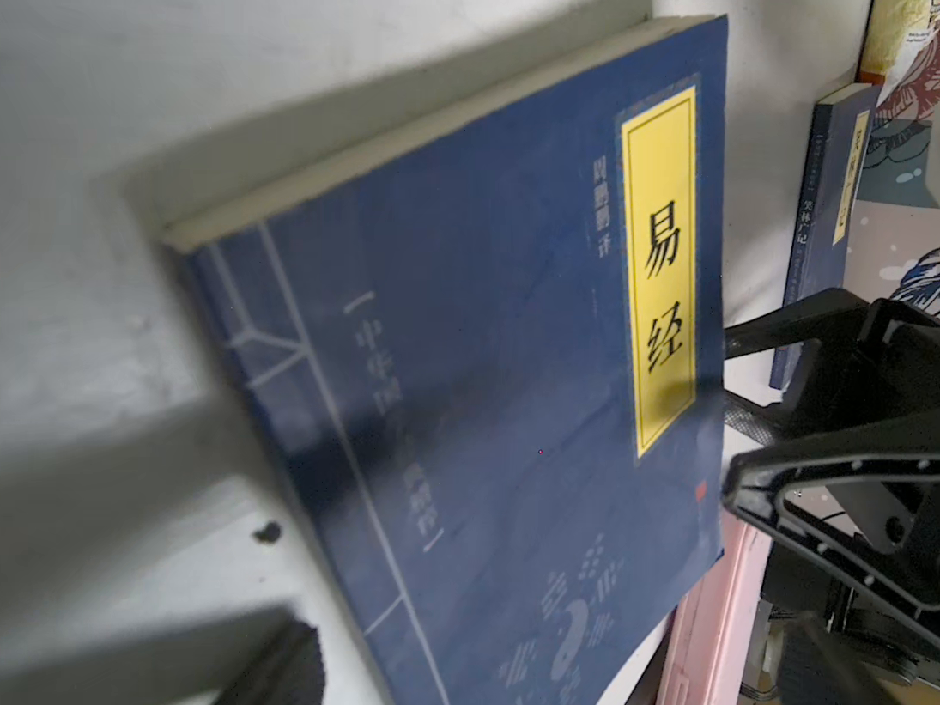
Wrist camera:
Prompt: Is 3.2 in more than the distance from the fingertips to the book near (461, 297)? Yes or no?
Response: yes

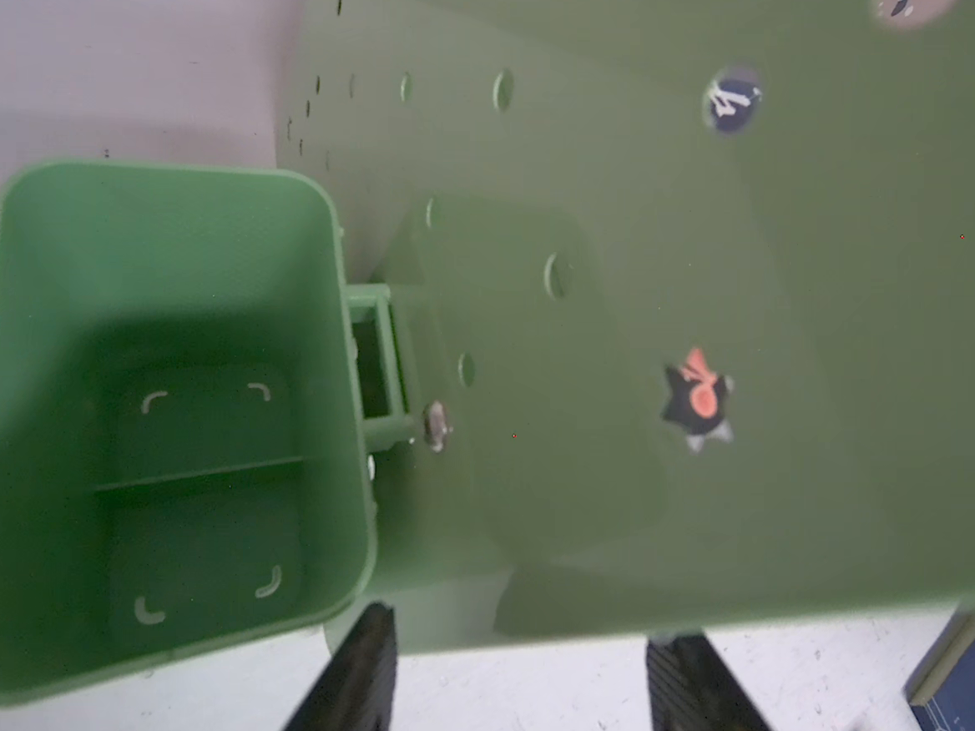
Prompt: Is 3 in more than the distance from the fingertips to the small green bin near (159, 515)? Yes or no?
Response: no

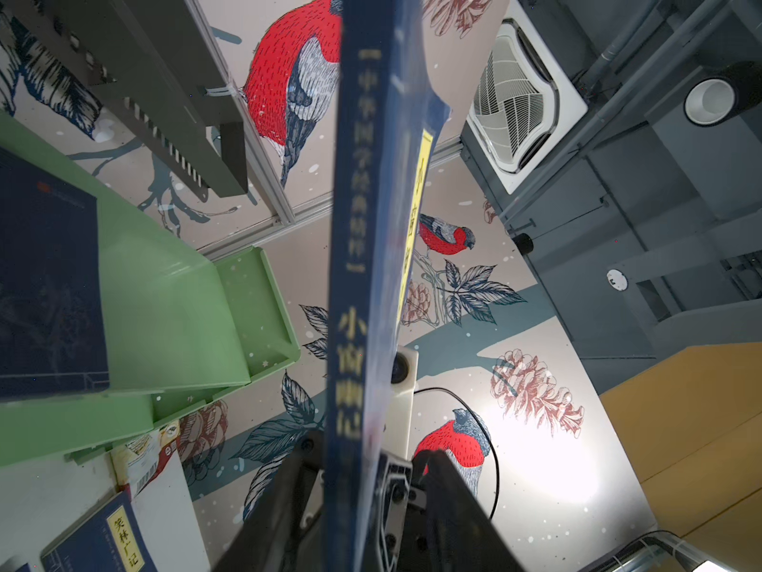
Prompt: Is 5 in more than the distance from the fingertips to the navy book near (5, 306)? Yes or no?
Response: no

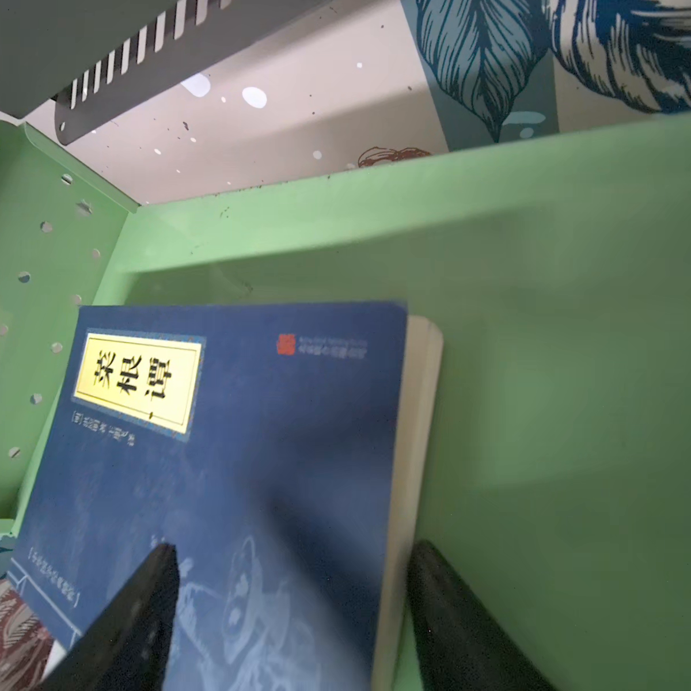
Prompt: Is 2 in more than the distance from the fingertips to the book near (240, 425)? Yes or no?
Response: yes

